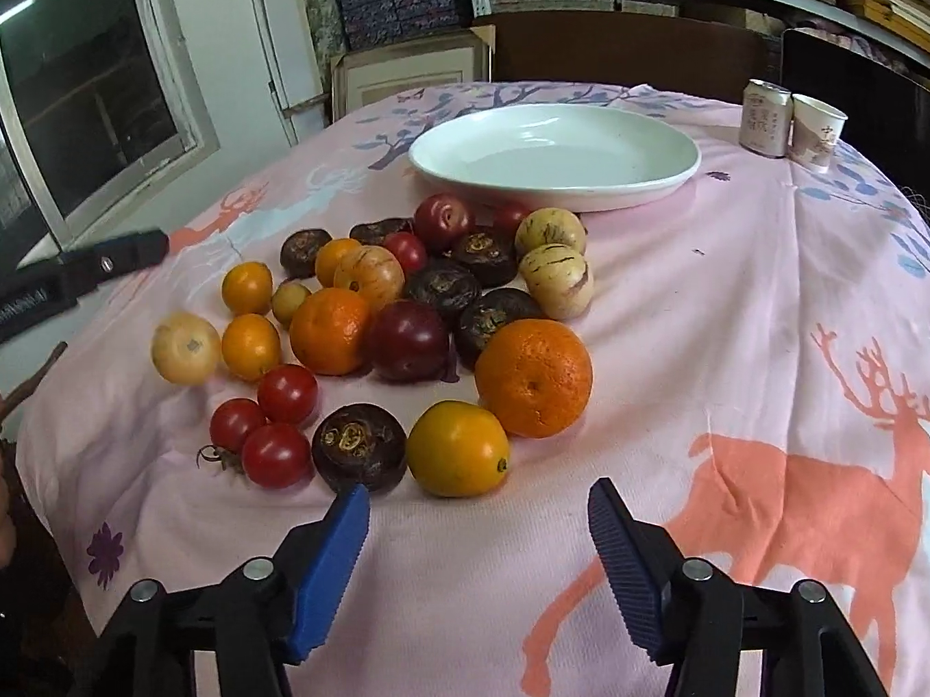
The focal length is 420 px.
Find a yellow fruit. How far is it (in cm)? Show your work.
Location: (458, 448)
Edge pixels: (406, 449), (509, 449)
Span in the image = 509 − 406 = 103 px
True span ≈ 3.8 cm
Distance = focal length × true span / span in the image = 420 × 3.8 / 103 = 15.5 cm
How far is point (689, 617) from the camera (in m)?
0.062
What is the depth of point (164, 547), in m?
0.133
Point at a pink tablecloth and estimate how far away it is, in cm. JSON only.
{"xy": [752, 324], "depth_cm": 19.8}
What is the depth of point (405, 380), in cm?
20.0
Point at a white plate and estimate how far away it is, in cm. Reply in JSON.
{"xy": [615, 190], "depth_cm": 24.0}
